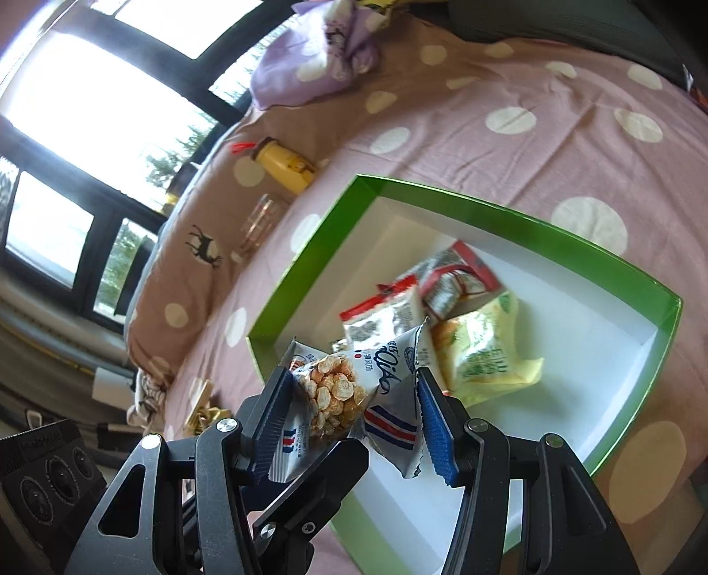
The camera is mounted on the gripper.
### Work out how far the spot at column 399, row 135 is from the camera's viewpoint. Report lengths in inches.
14.7

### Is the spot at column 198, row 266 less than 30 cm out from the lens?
No.

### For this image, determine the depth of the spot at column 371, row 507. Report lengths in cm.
18.2

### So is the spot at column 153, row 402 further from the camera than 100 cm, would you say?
No.

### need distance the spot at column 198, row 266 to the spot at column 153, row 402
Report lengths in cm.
49.0

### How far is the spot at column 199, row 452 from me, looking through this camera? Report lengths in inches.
2.4

